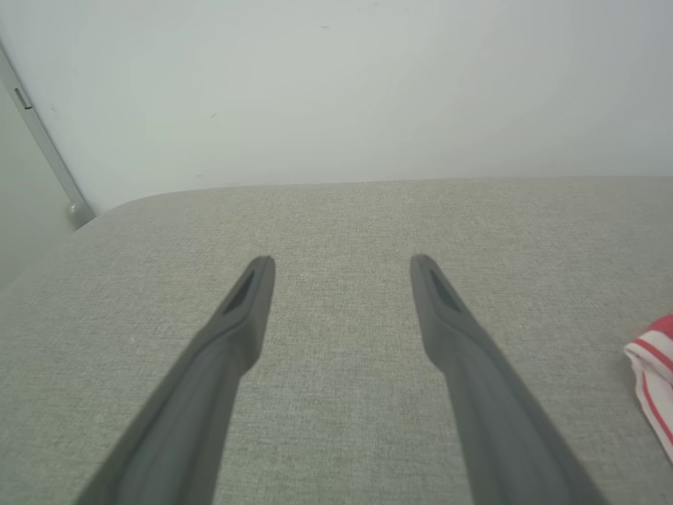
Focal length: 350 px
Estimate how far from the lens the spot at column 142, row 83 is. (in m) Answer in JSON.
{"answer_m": 0.600}
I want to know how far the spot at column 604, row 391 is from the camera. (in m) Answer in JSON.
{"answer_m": 0.173}
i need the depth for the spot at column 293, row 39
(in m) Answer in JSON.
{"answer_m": 0.518}
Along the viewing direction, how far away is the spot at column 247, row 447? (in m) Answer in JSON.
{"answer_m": 0.177}
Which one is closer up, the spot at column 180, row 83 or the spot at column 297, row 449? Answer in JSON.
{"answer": "spot at column 297, row 449"}
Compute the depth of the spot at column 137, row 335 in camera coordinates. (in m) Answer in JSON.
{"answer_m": 0.247}
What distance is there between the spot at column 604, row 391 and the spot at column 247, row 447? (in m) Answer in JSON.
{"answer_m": 0.189}
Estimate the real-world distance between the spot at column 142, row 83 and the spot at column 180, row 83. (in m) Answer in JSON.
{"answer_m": 0.072}
